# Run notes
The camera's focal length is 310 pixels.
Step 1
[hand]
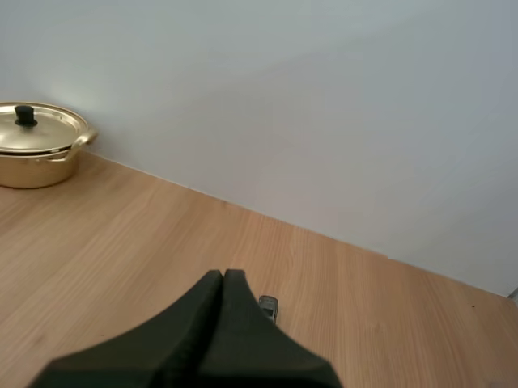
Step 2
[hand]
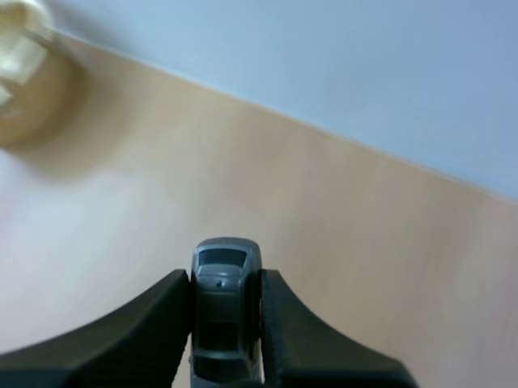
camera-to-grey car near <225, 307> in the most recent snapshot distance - 10.5 cm
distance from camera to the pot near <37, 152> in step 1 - 43.2 cm
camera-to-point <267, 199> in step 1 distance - 55.5 cm
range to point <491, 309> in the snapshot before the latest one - 51.8 cm
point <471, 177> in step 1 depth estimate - 46.2 cm
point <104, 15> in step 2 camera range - 29.8 cm
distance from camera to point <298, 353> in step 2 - 5.7 cm
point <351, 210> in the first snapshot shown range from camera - 53.2 cm
